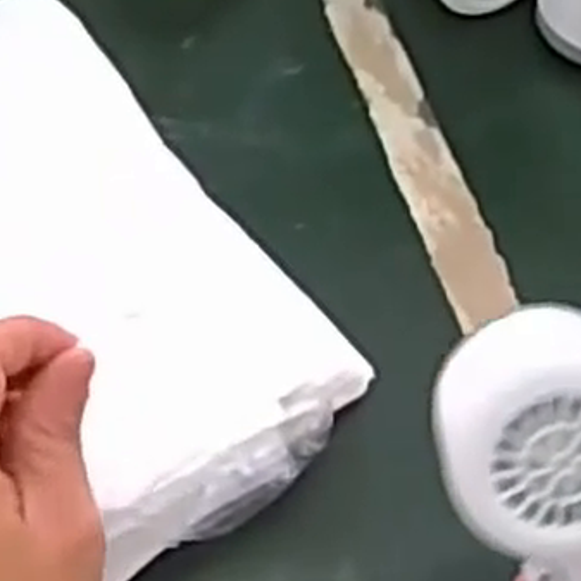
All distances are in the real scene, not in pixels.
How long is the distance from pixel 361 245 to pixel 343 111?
0.071m

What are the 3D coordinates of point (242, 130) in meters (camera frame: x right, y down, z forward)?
(-0.020, -0.069, 0.574)

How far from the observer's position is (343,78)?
0.589 metres

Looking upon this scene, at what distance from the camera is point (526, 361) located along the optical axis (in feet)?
1.076

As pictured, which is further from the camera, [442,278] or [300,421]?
[442,278]

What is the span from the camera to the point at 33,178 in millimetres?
525

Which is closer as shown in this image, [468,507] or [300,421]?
[468,507]

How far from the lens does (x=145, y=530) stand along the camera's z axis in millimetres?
459

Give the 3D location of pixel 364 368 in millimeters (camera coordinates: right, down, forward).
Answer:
(29, 30, 498)

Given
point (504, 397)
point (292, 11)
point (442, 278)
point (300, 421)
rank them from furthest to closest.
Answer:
point (292, 11), point (442, 278), point (300, 421), point (504, 397)

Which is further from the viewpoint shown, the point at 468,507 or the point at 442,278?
the point at 442,278

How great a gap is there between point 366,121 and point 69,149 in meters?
0.132

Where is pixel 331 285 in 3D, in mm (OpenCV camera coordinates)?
(17, -2, 532)

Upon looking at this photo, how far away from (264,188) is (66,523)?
0.732 ft

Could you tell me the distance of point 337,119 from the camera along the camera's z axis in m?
0.579

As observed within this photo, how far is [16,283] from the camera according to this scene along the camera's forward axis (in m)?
0.508

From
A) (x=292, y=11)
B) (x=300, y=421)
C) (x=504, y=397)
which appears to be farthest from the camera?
(x=292, y=11)

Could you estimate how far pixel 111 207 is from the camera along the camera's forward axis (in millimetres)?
523

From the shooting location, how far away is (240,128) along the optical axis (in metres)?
0.574

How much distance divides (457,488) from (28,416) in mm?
131

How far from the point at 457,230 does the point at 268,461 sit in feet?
0.476

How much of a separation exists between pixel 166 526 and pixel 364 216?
0.548 ft

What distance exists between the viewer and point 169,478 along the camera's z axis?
1.483 feet
